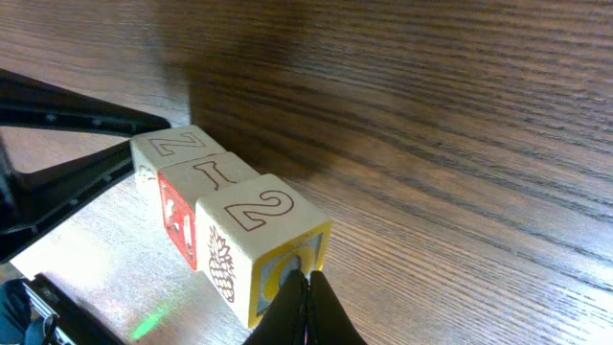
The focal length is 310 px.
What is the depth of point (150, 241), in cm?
22.7
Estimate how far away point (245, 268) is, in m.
0.081
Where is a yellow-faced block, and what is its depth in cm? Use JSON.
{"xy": [264, 228], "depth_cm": 8.8}
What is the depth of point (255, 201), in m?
0.097
